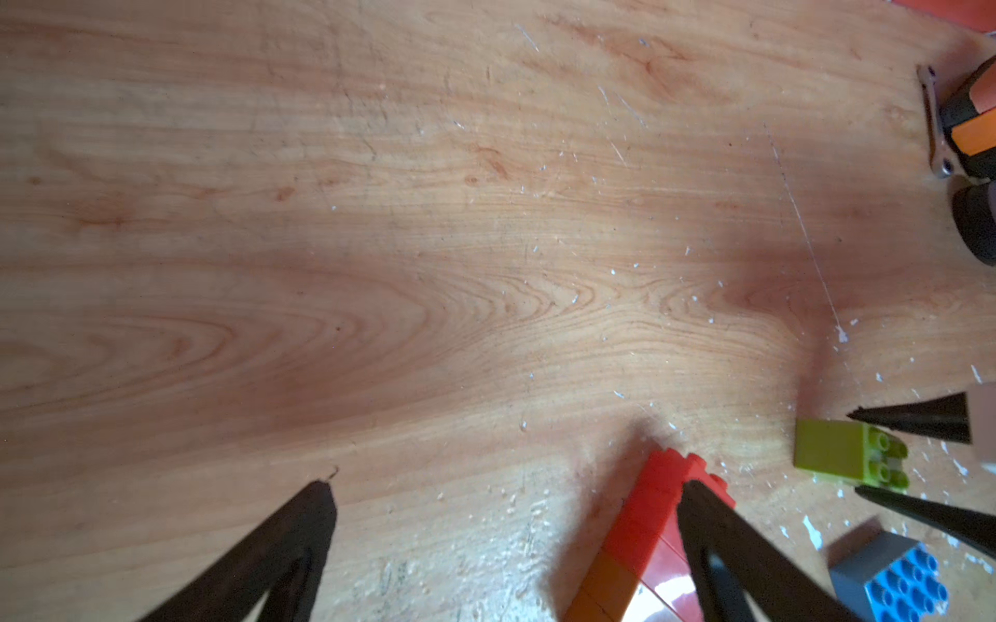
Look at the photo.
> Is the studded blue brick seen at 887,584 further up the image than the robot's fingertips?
no
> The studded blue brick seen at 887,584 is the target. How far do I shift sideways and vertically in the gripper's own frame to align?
right 231 mm and down 150 mm
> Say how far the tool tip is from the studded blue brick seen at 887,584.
280 mm
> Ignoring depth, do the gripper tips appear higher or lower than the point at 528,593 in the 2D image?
higher
